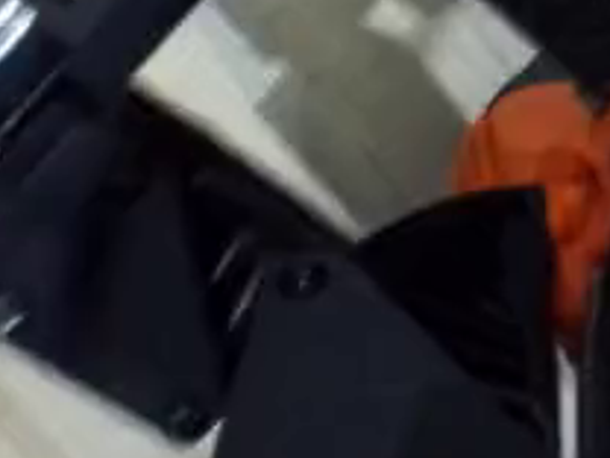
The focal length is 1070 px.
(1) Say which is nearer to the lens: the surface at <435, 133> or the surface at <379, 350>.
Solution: That would be the surface at <379, 350>.
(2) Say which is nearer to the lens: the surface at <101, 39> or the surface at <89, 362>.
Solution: That would be the surface at <101, 39>.
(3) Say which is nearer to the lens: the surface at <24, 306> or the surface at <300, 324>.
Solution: That would be the surface at <300, 324>.
